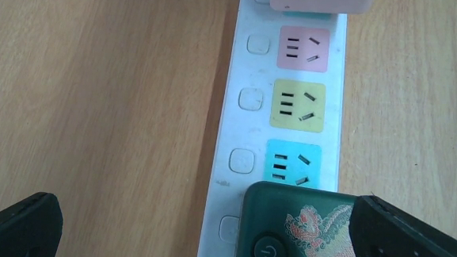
Question: If the camera-carrying gripper advances 240 millimetres, do the fingertips travel past the point even with the small white button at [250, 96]? Reply YES or NO.
Answer: YES

Question: Is the white power strip out of reach for the gripper fingertips if they can only go 250 millimetres in a straight line? Reply YES or NO.
Answer: NO

Question: State whether the fingertips appear to the right or left of the small white button in the image.
Answer: left

